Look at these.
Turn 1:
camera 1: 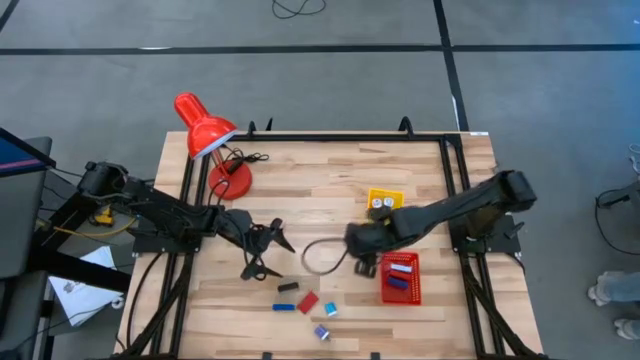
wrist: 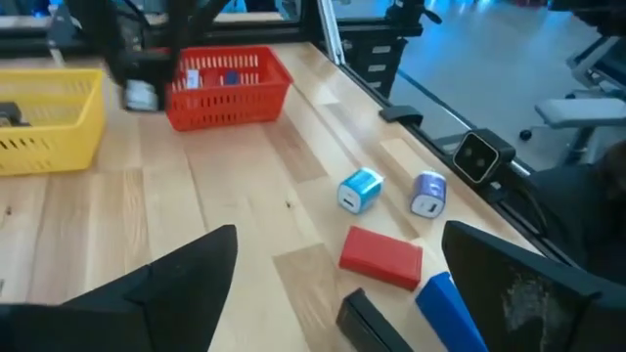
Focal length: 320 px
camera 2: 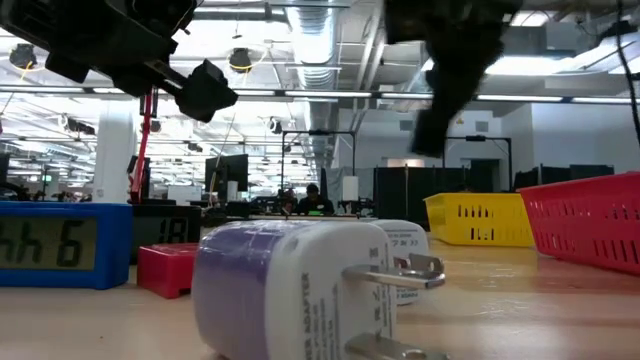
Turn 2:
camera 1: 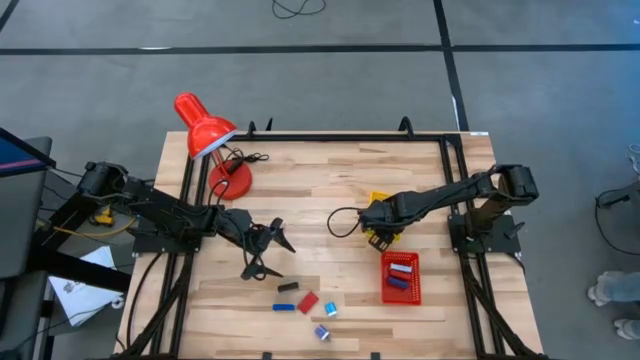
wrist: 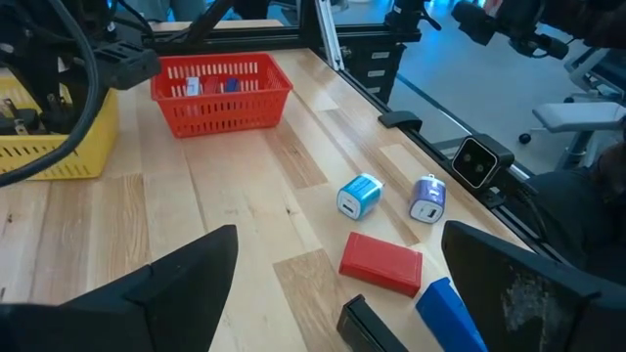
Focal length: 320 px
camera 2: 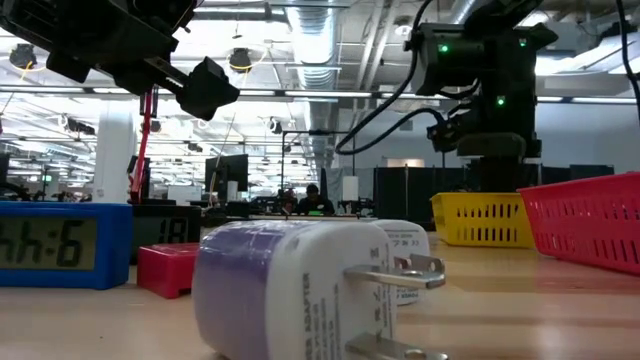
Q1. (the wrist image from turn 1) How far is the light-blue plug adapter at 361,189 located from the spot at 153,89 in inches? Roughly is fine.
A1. 7 in

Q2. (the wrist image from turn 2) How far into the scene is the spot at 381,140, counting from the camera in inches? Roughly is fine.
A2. 16 in

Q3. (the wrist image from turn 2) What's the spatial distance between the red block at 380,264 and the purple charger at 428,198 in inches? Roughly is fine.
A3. 3 in

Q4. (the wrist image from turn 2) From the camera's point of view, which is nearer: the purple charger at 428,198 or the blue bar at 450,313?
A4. The blue bar

